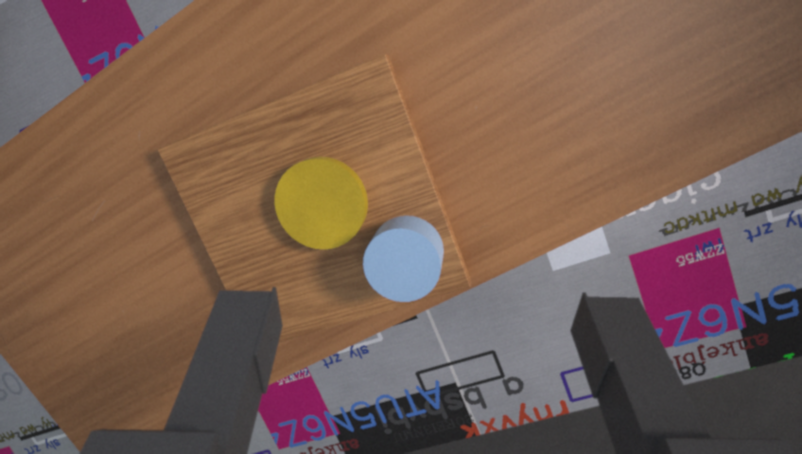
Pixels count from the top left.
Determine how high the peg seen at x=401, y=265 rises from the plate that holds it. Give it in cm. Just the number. 2.4
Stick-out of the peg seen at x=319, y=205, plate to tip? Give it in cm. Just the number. 0.8
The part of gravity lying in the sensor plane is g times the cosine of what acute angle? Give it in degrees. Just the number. 71
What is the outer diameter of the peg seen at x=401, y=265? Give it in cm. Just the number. 3.9
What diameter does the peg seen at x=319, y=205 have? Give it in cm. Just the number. 4.8
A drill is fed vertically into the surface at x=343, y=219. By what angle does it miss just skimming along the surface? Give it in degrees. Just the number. 90
